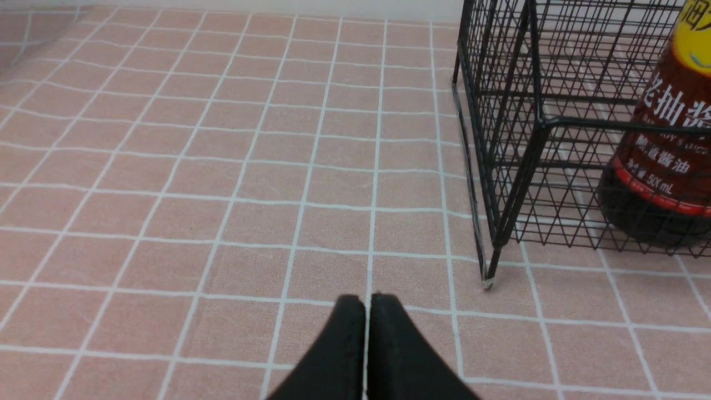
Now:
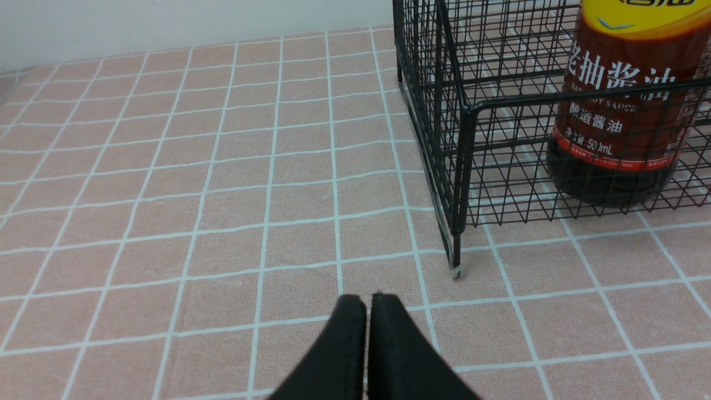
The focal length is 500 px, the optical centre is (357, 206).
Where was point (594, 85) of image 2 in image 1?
[669, 121]
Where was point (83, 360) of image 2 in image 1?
[110, 305]
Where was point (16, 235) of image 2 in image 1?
[57, 170]
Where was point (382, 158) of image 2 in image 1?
[426, 157]
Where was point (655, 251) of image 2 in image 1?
[689, 298]
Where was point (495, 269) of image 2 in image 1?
[526, 288]
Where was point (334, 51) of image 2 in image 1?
[391, 41]
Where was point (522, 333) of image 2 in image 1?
[547, 356]
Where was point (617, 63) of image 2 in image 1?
[700, 103]
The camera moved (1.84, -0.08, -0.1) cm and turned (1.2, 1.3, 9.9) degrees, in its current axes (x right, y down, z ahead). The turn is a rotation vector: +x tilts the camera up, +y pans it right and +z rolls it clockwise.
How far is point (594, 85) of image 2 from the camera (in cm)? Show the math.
Same point in image 1: (669, 121)
Lens distortion: small
Without the rotation = (669, 121) rotated by (-1.2, -1.3, -9.9) degrees = (634, 82)
Shift in x = 634 − 594 = 40 px
Pixels from centre = 634 − 357 = 277 px
Depth = (focal length × move right − pixels from centre × move ahead) ÷ shift = (500 × 1.84 − 277 × (-0.1)) ÷ 40 = (920 − (-27.7)) ÷ 40 = 947.7 ÷ 40 = 23.7 cm
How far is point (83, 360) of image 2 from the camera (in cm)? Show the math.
Same point in image 1: (110, 305)
Lens distortion: small
Without the rotation = (110, 305) rotated by (-1.2, -1.3, -9.9) degrees = (116, 360)
Shift in x = 116 − 83 = 33 px
Pixels from centre = 116 − 357 = -241 px
Depth = (focal length × move right − pixels from centre × move ahead) ÷ shift = (500 × 1.84 − (-241) × (-0.1)) ÷ 33 = (920 − 24.1) ÷ 33 = 895.9 ÷ 33 = 27.1 cm
